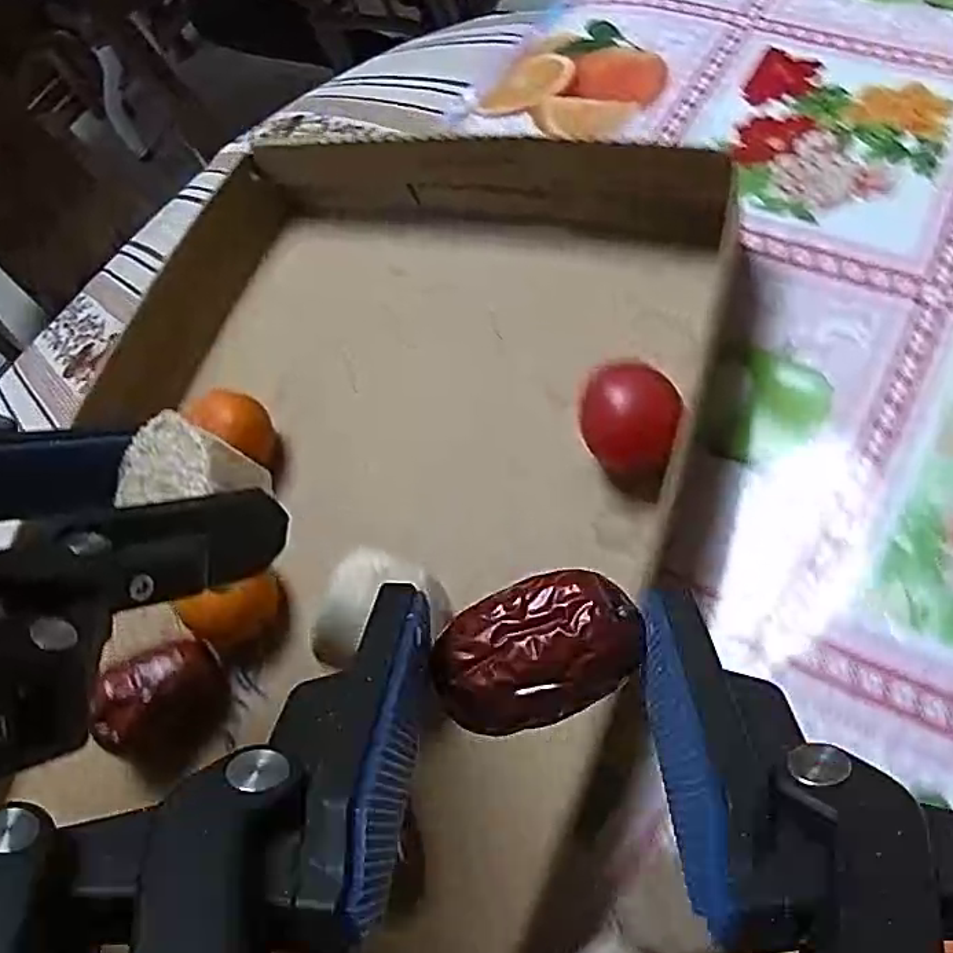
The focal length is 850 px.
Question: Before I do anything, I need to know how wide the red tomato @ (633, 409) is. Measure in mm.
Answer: Roughly 28 millimetres.

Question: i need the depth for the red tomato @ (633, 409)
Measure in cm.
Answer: Roughly 23.1 centimetres.

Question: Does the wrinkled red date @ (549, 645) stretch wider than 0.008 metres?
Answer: Yes.

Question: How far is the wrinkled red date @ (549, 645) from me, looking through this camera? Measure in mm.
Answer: Roughly 115 millimetres.

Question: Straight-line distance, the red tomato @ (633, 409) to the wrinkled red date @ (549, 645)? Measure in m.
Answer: Roughly 0.123 metres.

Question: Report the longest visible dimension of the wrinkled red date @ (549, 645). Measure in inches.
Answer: Roughly 1.2 inches.

